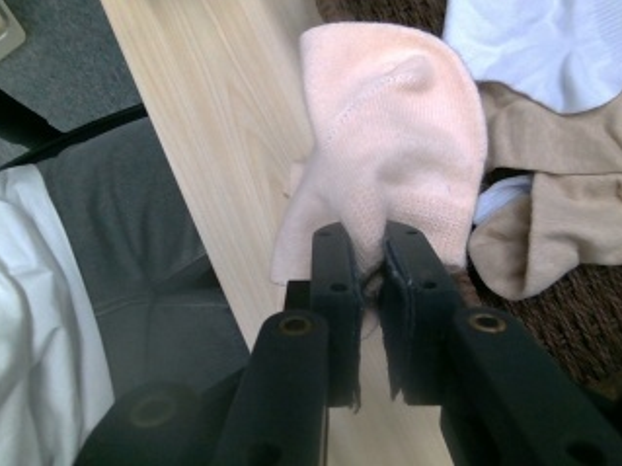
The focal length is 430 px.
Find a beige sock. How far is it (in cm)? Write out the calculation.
Pixel: (593, 219)
Endpoints: (555, 176), (582, 262)
Apparent span = √((582 − 555)² + (262 − 176)²) = 90 px
True span ≈ 5.6 cm
Distance = focal length × true span ÷ apparent span = 430 × 5.6 ÷ 90 = 26.8 cm
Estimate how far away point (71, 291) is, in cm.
41.3
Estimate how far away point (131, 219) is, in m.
0.429
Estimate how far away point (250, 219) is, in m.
0.326
